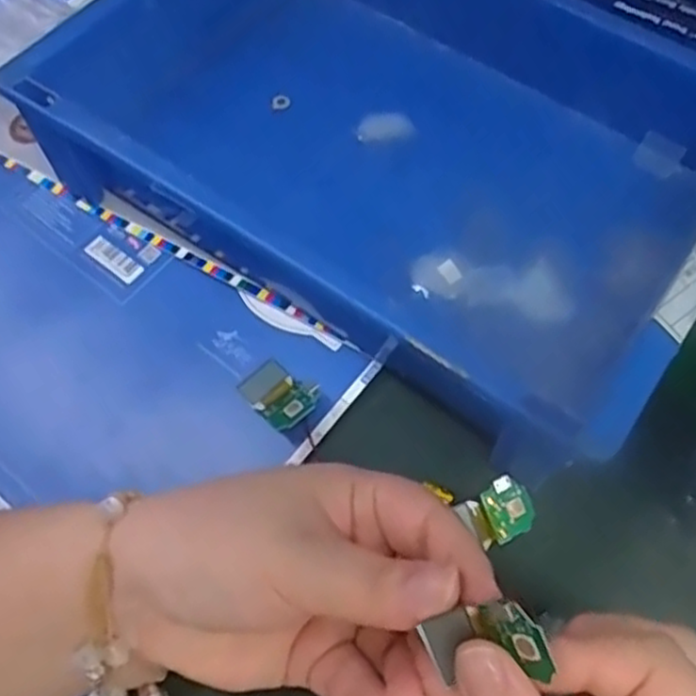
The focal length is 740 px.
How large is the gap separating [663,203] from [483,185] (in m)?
0.09

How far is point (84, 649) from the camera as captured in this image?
24.4 centimetres

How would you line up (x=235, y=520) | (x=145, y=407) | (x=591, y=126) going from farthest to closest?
(x=591, y=126)
(x=145, y=407)
(x=235, y=520)

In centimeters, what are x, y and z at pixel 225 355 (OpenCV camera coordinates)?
(-5.6, 0.3, 34.6)

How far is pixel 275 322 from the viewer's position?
1.135 feet

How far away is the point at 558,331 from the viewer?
0.33 meters

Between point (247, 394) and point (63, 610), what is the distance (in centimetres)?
11.9

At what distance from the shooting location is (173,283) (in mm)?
361

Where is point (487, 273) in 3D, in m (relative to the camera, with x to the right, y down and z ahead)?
(0.065, -0.035, 0.343)

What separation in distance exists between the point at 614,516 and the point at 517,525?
4.0 centimetres

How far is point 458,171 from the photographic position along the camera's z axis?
0.38 metres

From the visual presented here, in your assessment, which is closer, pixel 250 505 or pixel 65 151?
pixel 250 505

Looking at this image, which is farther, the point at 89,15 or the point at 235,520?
the point at 89,15

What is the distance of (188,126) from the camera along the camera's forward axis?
1.256ft

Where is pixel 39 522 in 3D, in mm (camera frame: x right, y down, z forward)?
(-105, 59, 260)

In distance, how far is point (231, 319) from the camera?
1.153ft

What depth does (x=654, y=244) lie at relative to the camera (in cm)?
34.6

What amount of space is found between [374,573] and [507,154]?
0.812 ft

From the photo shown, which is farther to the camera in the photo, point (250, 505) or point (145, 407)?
point (145, 407)

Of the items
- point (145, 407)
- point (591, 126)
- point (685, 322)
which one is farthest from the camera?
point (591, 126)

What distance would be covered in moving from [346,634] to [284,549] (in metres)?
0.05

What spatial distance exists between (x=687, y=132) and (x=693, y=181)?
0.98 inches

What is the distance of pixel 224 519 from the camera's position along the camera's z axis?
24.2 centimetres
